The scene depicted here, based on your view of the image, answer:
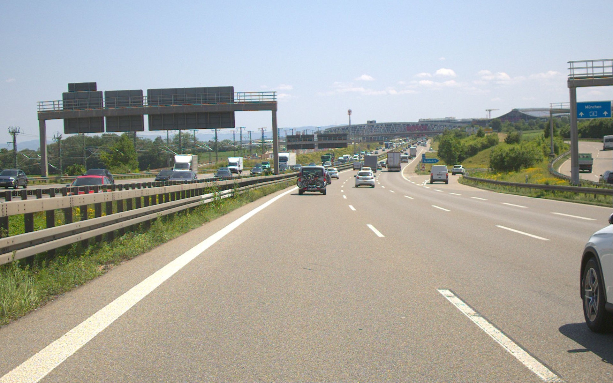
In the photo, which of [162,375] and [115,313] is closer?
[162,375]

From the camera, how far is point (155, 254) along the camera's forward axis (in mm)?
20247

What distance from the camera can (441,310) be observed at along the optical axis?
1250 cm

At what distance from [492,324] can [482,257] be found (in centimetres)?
927

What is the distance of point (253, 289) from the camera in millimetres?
14565

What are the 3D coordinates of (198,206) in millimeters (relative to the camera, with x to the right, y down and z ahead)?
(-3230, 570, 33396)

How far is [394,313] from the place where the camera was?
40.3 feet

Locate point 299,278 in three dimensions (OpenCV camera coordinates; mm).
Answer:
(-72, 1338, 16162)

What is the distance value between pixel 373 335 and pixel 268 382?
2448 mm

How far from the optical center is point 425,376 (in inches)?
332

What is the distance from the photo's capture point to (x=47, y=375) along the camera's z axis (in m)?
8.33

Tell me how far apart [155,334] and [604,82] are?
195 ft

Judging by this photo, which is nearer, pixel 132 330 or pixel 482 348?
pixel 482 348

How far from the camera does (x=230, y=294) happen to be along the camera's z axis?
14.0 metres

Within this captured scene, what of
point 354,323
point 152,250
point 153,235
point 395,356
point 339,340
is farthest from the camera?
point 153,235

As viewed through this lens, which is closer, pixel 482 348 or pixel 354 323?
pixel 482 348

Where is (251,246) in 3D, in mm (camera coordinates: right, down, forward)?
(-1125, 1225, 22997)

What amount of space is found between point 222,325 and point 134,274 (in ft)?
18.1

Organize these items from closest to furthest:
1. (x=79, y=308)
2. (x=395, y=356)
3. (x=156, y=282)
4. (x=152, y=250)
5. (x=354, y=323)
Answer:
(x=395, y=356) < (x=354, y=323) < (x=79, y=308) < (x=156, y=282) < (x=152, y=250)

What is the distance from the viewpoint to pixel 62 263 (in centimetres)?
1565

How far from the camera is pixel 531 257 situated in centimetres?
2033

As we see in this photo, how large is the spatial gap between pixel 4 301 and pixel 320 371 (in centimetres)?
450

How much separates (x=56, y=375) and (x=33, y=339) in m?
1.88
